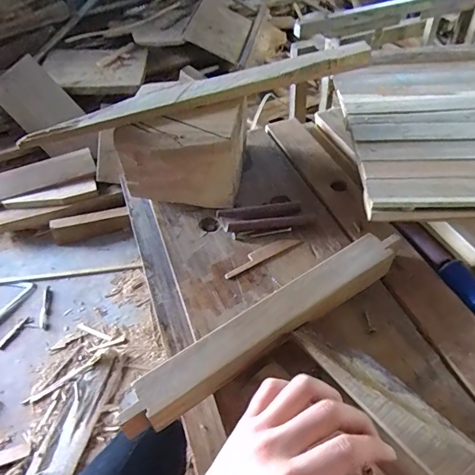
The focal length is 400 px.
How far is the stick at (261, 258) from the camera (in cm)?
46.0
